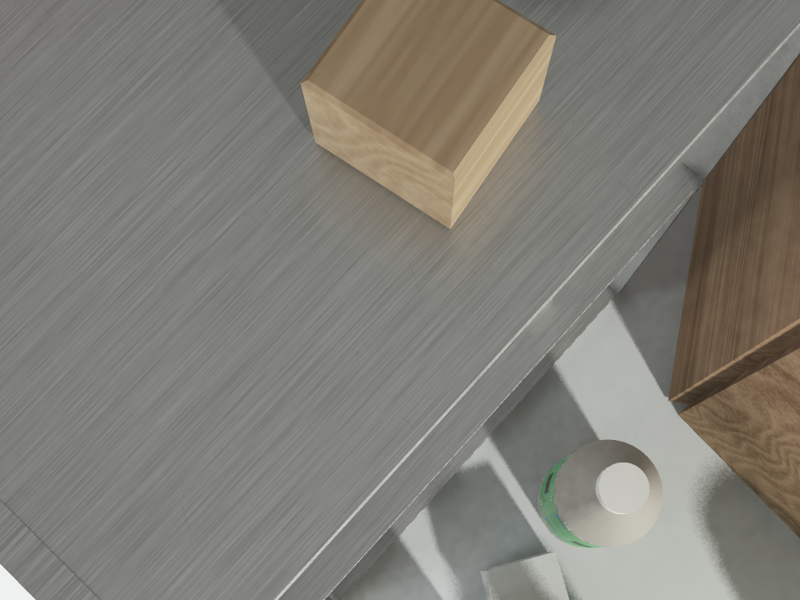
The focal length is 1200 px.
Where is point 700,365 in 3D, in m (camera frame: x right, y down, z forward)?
(0.201, 0.044, 0.801)

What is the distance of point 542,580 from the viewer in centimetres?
82.1

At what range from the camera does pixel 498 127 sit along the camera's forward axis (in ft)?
1.00

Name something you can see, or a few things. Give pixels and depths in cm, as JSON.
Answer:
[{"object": "bottle", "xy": [601, 496], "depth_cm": 70.7}]

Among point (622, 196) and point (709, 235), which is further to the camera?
point (709, 235)

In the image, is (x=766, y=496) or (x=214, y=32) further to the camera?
(x=766, y=496)

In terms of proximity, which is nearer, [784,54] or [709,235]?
[784,54]

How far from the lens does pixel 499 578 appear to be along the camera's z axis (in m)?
0.82

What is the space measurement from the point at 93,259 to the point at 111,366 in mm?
31

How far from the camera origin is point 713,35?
34.9 centimetres

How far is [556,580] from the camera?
0.82m

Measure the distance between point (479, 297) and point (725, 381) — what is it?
0.48 meters

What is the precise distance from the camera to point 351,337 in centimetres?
33.2

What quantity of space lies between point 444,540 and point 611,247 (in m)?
0.34

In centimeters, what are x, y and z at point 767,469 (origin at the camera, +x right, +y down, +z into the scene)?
(24.9, 11.5, 81.1)

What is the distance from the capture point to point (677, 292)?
91.4cm

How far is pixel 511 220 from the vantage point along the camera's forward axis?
13.33 inches

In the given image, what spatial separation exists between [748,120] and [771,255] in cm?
14.2
